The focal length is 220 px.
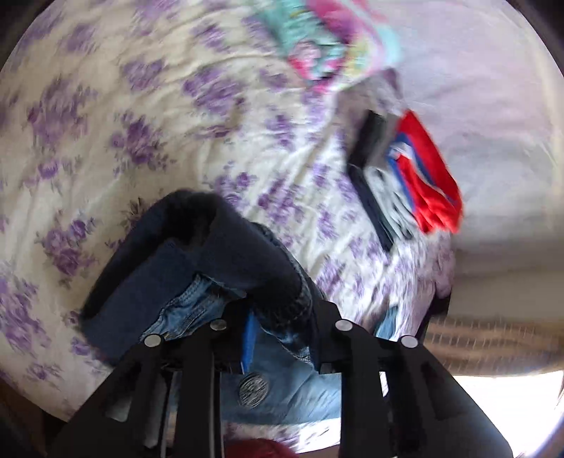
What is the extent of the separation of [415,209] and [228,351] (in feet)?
1.402

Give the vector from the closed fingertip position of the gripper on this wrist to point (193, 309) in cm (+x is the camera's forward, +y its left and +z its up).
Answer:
(2.8, 7.1, -3.0)

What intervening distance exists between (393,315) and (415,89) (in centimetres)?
73.1

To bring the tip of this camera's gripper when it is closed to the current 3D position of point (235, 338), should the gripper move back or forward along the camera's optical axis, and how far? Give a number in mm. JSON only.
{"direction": "back", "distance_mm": 56}

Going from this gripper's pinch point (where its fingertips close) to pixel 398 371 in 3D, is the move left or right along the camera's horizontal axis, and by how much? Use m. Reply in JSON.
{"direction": "right", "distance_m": 0.043}

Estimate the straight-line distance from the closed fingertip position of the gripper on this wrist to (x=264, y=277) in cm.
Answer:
3.8

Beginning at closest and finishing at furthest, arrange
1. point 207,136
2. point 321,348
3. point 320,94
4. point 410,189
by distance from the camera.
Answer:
1. point 321,348
2. point 207,136
3. point 320,94
4. point 410,189

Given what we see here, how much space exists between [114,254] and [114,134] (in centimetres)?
9.8

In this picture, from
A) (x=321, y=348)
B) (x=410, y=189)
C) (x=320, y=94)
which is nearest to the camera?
(x=321, y=348)

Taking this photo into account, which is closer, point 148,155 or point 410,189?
point 148,155

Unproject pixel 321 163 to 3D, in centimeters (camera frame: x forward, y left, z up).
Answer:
(31.5, -6.3, 10.3)

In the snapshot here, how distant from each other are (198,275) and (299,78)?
29.9 centimetres

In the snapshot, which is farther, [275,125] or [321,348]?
[275,125]

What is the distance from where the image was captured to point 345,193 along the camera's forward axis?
1.214 ft

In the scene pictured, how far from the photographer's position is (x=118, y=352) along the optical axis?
0.102 metres

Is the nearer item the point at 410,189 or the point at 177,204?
the point at 177,204

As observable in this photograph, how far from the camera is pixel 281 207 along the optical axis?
0.263 meters

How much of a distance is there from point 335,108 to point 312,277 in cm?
29.6

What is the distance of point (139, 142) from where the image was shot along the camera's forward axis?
142 mm

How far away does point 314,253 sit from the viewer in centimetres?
30.9

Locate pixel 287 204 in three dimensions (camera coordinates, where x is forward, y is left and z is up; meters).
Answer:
(0.269, -0.009, 0.033)

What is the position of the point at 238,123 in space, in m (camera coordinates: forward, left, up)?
(0.203, 0.044, 0.112)

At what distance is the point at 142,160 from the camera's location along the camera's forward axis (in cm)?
14.6

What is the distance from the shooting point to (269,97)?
0.749ft

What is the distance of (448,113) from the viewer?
0.450 m

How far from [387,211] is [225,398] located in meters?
0.442

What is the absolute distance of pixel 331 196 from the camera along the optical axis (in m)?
0.338
